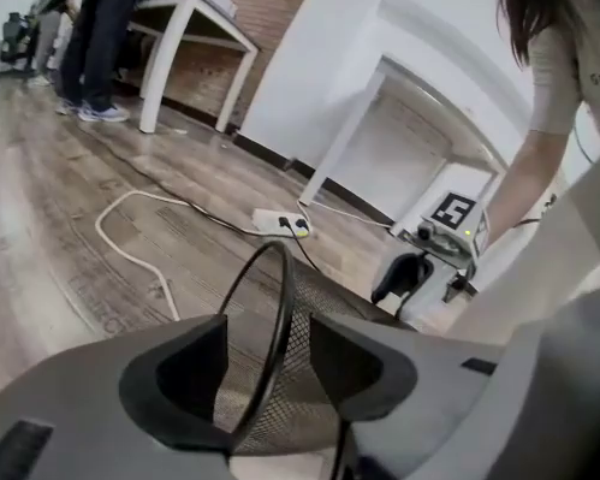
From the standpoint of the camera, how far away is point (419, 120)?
94.2cm

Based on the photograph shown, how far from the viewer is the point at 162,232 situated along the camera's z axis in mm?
345

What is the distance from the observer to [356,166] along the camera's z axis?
1252 mm

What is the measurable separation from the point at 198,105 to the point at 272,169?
1032 millimetres

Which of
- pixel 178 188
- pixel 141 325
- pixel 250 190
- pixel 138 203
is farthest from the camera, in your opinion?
pixel 250 190

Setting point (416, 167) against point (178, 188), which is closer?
point (178, 188)

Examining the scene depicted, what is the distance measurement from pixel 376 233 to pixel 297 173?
2.315ft

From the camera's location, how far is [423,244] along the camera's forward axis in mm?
254

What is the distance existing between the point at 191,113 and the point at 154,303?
178.0 cm

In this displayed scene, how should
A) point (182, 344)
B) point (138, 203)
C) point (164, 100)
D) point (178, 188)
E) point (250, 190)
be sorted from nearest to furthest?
point (182, 344)
point (138, 203)
point (178, 188)
point (250, 190)
point (164, 100)

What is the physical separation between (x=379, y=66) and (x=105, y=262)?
3.561ft

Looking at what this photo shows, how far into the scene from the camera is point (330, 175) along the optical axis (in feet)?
4.31

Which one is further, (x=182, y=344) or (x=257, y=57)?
(x=257, y=57)

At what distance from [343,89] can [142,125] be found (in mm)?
1219

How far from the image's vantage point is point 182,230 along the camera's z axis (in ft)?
1.26

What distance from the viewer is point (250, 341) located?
30.3 cm

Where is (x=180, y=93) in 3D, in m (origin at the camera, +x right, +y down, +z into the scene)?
(-1.083, -1.388, 1.150)

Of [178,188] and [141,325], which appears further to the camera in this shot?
[178,188]

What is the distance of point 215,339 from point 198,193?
1.851 ft

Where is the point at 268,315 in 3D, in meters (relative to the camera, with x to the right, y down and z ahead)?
(-0.061, 0.159, 0.364)

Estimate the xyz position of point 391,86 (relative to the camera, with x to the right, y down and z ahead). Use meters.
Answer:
(0.442, -0.668, 0.624)

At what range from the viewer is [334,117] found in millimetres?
1058

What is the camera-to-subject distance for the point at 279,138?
1.14 meters
